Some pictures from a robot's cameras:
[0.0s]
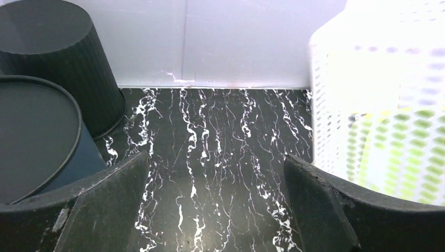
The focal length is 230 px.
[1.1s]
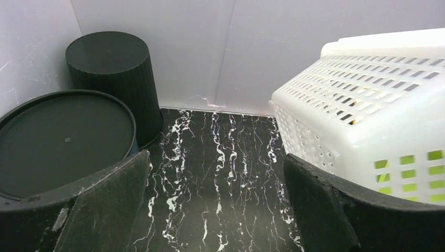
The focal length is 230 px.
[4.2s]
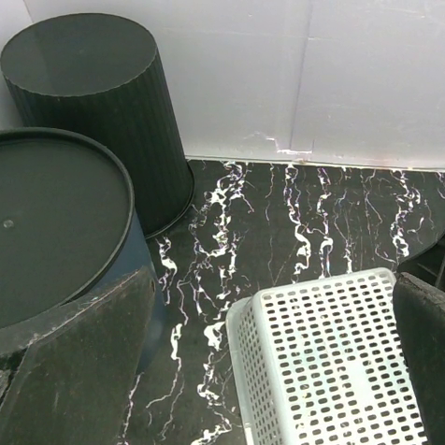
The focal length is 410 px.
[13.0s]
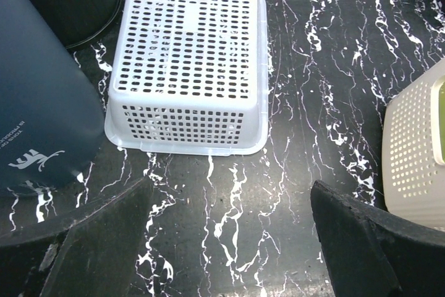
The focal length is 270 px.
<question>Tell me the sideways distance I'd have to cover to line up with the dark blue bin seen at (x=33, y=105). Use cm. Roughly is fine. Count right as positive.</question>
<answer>-19</answer>
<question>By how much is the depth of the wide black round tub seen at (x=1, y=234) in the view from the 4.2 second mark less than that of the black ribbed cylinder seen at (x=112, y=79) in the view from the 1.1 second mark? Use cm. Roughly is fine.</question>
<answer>13</answer>
